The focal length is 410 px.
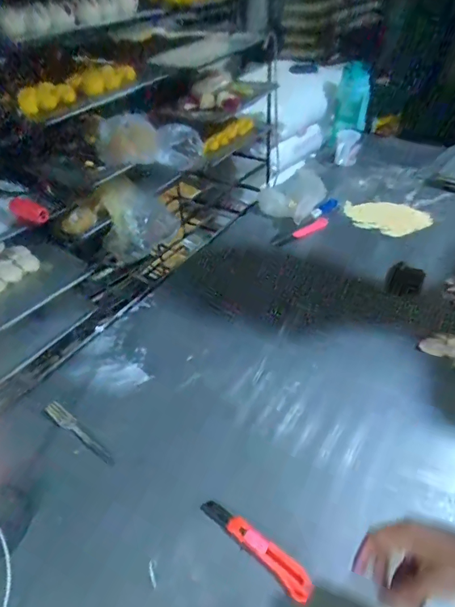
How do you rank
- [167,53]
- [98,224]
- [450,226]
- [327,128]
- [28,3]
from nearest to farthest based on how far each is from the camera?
[28,3] → [98,224] → [450,226] → [167,53] → [327,128]

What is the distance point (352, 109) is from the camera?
1499 mm

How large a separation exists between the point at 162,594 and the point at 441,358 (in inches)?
24.70

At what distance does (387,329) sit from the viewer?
81.0 cm

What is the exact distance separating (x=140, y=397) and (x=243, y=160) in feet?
2.72

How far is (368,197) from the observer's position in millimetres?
1200

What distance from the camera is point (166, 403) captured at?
2.572 feet

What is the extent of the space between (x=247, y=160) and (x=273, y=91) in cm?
21.6

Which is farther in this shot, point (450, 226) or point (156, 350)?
point (450, 226)

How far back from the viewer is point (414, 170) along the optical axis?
3.914ft

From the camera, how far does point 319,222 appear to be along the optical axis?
1132mm

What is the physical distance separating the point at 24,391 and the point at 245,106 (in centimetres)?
91.2

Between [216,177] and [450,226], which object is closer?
[450,226]

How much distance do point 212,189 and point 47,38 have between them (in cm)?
78.7

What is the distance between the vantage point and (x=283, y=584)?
533 mm

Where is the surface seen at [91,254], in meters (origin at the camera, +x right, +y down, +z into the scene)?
(-0.291, -0.103, 0.875)

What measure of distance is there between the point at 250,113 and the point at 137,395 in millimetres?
839

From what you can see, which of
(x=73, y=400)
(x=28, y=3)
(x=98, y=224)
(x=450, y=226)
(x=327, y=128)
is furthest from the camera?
(x=327, y=128)

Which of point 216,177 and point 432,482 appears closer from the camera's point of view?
point 432,482

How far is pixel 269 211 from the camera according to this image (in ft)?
3.76

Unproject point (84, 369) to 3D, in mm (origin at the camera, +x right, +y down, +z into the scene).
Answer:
(-286, 132, 819)

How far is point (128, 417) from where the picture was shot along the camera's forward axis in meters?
0.76

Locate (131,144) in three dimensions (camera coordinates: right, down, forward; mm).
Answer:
(-186, -310, 801)
